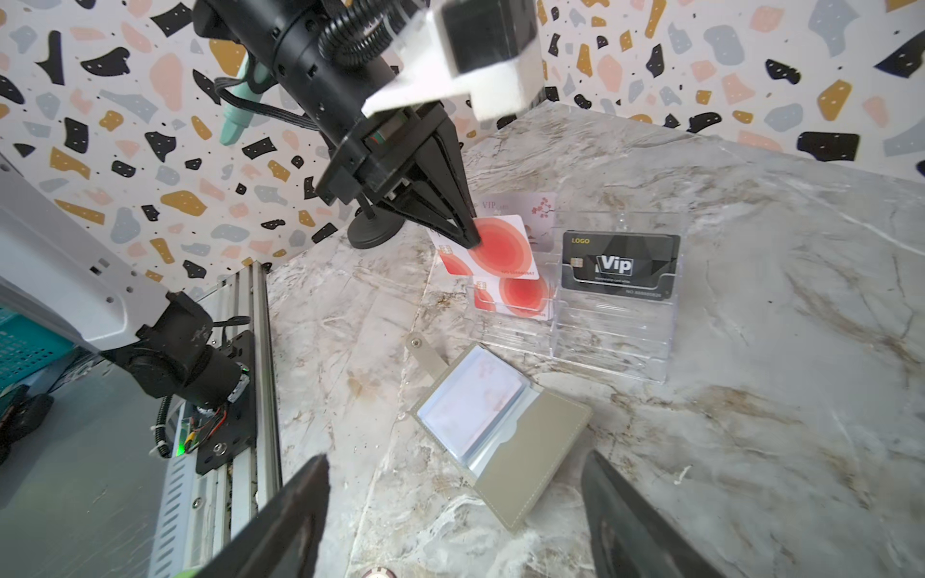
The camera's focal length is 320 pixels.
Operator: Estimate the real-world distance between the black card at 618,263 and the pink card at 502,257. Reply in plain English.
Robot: The estimated distance from the pink card at 502,257 to the black card at 618,263 is 113 mm.
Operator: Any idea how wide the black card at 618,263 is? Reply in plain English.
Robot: For the black card at 618,263, the width is 54 mm.
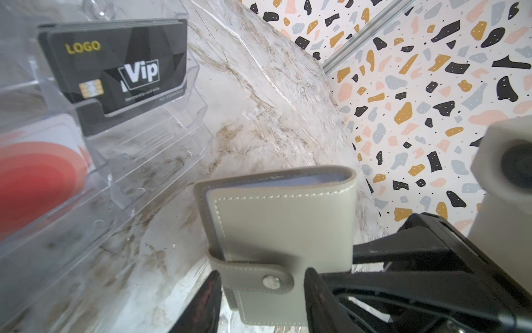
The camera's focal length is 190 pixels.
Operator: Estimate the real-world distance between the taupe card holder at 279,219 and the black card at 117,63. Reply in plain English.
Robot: The estimated distance from the black card at 117,63 to the taupe card holder at 279,219 is 126 mm.
